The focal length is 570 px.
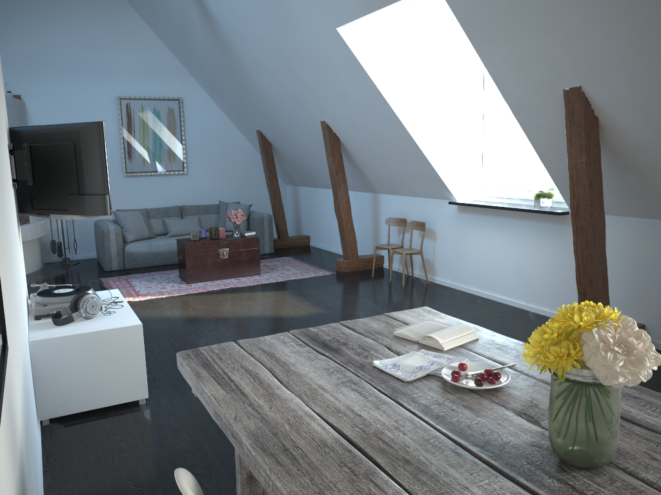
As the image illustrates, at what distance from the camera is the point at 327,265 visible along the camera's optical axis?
302 inches

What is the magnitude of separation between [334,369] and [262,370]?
24 centimetres

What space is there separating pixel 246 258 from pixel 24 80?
13.7 ft

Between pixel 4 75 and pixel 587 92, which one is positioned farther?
pixel 4 75

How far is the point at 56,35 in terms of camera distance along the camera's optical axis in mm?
8108

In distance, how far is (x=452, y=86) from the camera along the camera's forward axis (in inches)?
228

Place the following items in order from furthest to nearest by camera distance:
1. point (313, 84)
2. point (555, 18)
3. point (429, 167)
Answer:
point (313, 84) → point (429, 167) → point (555, 18)

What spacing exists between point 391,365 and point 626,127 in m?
2.71

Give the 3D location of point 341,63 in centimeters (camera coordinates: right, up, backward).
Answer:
(11, 178, -552)

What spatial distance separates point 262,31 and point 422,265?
10.4 feet

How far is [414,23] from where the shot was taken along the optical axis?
501 cm

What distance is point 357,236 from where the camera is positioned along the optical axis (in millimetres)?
7986

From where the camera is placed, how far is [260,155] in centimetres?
972

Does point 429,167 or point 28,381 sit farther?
point 429,167

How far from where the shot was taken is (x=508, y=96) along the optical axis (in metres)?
4.21

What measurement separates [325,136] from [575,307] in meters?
5.88

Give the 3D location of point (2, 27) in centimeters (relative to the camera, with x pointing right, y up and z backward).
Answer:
(-447, 300, -780)

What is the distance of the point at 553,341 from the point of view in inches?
48.4

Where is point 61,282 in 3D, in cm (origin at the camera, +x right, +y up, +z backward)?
(-331, -43, -703)

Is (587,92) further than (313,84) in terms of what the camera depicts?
No

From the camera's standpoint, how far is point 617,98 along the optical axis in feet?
11.6

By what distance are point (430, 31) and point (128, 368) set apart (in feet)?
13.1

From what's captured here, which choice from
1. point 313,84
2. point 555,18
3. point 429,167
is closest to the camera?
point 555,18
